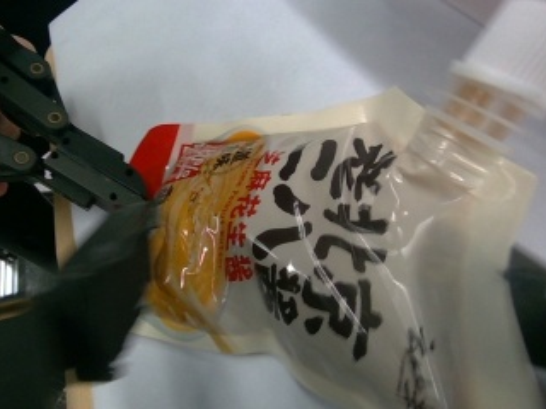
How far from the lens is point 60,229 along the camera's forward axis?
17.9cm

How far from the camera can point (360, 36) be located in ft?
0.50

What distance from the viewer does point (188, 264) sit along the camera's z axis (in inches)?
4.63

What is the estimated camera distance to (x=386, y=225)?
0.345 ft

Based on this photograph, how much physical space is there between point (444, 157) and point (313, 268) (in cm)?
4.6

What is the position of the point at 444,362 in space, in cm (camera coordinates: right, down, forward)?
(3.9, 3.6, 8.7)

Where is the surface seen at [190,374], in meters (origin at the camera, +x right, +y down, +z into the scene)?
(-0.028, 0.056, 0.121)

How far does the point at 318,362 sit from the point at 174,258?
5.5cm

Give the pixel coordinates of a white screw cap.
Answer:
[524, 45]

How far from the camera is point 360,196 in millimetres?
109

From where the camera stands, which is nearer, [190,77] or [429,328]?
[429,328]

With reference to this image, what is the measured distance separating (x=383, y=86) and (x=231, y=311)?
0.314ft

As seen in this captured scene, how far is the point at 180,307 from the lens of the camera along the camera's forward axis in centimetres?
11.8

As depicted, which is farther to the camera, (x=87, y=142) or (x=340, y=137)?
(x=87, y=142)

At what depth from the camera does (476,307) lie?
0.09 m

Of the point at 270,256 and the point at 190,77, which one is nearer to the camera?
the point at 270,256

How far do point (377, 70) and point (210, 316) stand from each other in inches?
4.21

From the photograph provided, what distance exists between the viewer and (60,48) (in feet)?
0.85
